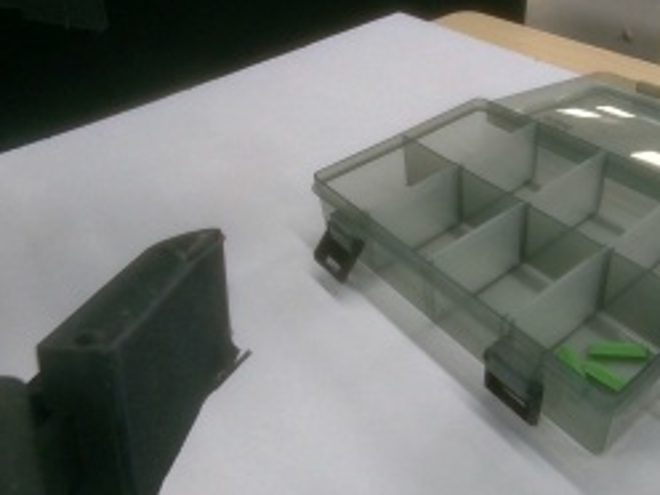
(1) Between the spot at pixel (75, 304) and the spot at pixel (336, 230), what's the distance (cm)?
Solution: ~15.0 centimeters
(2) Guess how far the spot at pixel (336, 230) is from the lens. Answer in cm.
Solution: ~30.2 centimeters
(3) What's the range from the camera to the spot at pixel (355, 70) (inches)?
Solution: ~20.5 inches
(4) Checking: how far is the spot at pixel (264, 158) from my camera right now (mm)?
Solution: ~424 millimeters
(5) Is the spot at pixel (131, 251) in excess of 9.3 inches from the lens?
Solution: yes
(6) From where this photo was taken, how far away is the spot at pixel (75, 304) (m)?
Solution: ~0.334 meters
